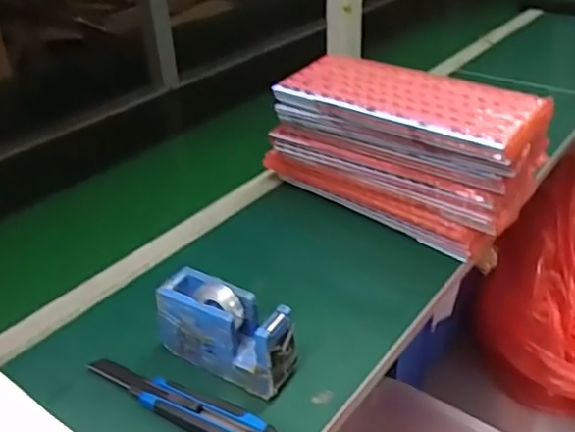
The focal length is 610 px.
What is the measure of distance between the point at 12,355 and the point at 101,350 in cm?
9.7

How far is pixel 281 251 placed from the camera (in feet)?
2.487

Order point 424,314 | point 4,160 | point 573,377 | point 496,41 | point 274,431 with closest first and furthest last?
1. point 274,431
2. point 424,314
3. point 4,160
4. point 573,377
5. point 496,41

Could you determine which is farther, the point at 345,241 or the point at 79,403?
the point at 345,241

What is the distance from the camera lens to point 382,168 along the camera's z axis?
2.529 feet

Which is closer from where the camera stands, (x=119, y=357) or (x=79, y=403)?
(x=79, y=403)

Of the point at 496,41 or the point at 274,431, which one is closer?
the point at 274,431

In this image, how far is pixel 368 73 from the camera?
2.653ft

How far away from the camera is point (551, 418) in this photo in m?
1.369

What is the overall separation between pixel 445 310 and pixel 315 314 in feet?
2.820

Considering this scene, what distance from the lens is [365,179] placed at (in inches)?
30.47

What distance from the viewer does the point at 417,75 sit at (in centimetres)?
78.7

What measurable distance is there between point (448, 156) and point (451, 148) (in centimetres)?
2.7

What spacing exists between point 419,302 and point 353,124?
0.224 m

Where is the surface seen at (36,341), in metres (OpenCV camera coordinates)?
(-0.263, 0.131, 0.637)

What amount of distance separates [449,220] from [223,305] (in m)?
0.303

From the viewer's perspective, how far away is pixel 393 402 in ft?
3.381

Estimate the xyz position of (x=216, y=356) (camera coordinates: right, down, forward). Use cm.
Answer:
(-6.7, 13.2, 57.1)

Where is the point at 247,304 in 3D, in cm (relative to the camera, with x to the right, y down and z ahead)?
(-3.7, 8.3, 56.9)

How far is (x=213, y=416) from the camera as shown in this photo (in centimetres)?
53.2

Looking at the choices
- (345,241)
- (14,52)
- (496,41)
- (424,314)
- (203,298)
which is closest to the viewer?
(203,298)

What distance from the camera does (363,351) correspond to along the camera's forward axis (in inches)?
24.31

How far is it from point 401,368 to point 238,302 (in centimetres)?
91.8
